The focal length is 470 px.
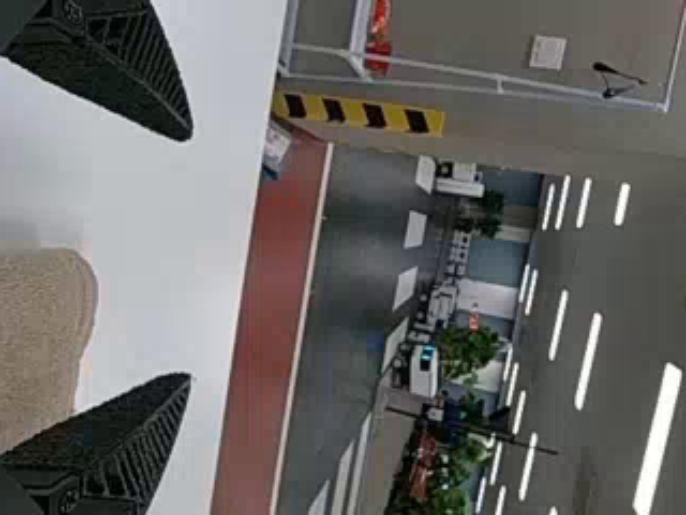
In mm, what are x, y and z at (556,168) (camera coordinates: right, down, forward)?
(1098, -458, 2308)

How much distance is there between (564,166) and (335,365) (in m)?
2.803

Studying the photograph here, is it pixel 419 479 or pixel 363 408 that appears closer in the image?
pixel 363 408

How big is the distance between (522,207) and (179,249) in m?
13.218

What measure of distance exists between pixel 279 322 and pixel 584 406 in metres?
4.630

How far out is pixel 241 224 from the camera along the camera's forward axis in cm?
47.9

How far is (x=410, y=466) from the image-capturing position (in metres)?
11.548

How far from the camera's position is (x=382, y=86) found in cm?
196.5

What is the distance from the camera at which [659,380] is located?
3668mm

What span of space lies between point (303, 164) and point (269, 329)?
1.009 meters

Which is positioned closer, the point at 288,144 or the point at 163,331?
the point at 163,331

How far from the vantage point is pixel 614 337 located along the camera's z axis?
504.2 cm

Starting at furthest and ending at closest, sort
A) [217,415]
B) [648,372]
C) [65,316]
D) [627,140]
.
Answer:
[648,372] > [627,140] > [217,415] > [65,316]

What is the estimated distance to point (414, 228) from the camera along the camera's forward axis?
727.3cm

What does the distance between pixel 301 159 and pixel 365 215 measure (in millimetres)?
1682

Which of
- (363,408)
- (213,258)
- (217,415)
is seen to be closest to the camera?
(213,258)

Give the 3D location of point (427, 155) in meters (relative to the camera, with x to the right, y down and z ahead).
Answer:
(0.487, -0.582, 2.625)

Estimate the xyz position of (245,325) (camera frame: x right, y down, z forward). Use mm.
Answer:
(-511, 358, 2506)

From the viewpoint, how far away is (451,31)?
6.232ft

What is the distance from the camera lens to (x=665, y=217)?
418.8cm

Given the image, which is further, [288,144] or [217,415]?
[288,144]

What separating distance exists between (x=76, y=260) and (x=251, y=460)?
117.19 inches

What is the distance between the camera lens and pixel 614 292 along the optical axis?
5.333 meters
